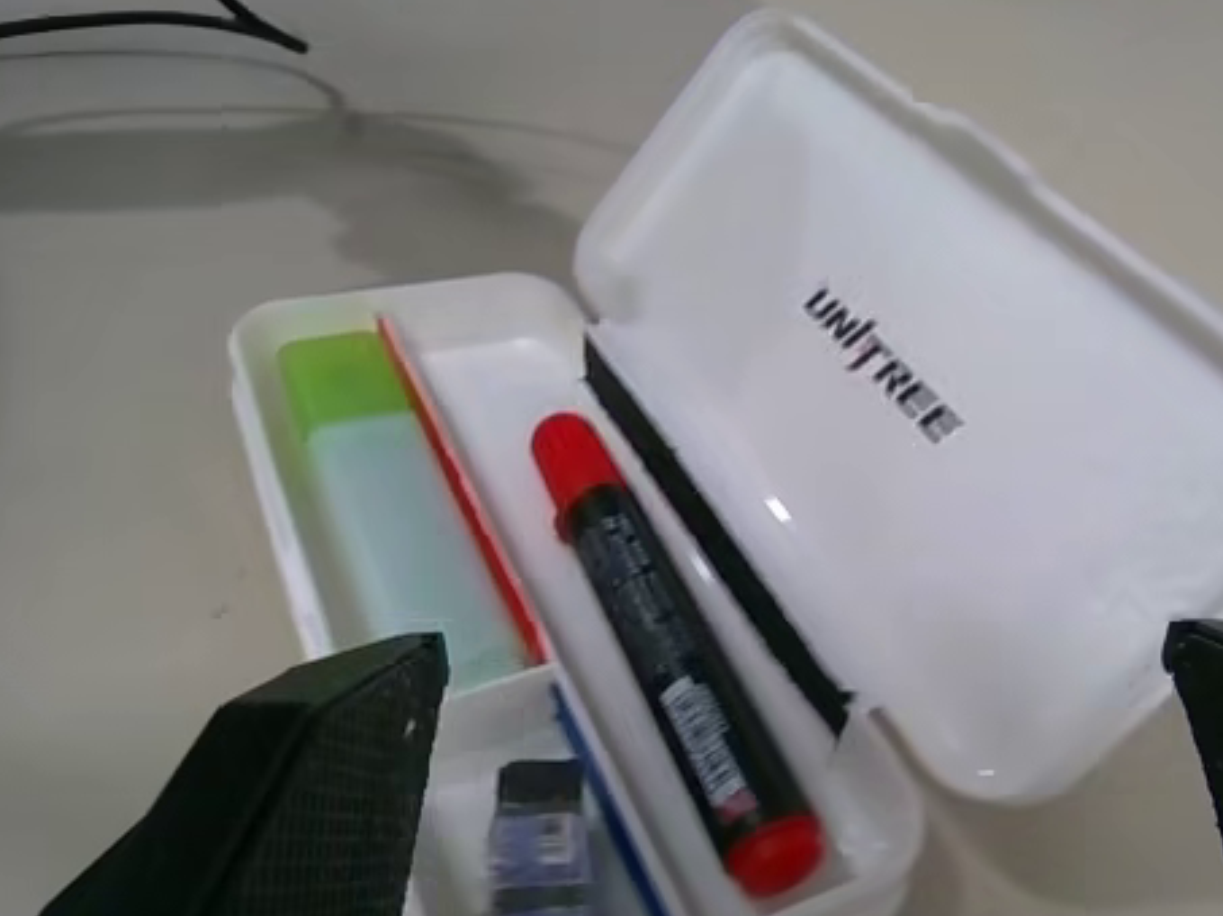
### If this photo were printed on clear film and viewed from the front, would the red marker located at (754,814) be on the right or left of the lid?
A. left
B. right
A

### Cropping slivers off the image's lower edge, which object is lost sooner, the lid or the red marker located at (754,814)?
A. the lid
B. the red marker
B

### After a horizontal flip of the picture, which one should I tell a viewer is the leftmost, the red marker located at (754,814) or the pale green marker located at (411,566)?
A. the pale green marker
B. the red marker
B

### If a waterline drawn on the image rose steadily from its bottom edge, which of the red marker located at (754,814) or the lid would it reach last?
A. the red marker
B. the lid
B

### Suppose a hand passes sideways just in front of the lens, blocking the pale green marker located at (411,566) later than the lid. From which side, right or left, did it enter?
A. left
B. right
B

